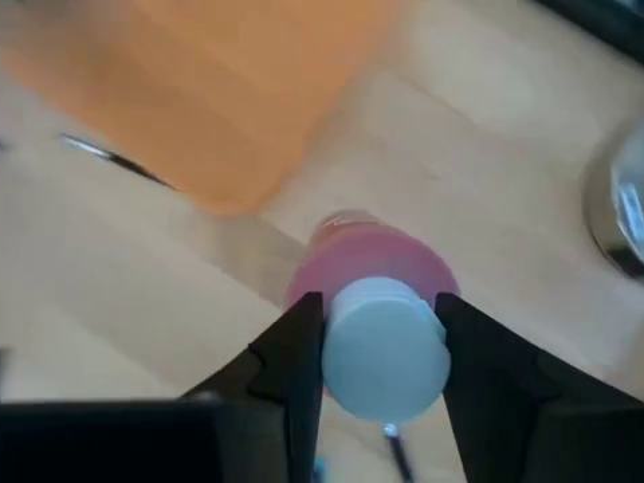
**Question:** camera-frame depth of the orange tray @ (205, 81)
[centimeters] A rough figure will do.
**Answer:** 33 centimeters

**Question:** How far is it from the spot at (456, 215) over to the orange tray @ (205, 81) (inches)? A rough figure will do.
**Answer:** 8 inches

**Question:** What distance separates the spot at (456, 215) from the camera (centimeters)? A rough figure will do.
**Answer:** 31 centimeters

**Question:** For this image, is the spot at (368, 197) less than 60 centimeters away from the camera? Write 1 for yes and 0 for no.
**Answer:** 1

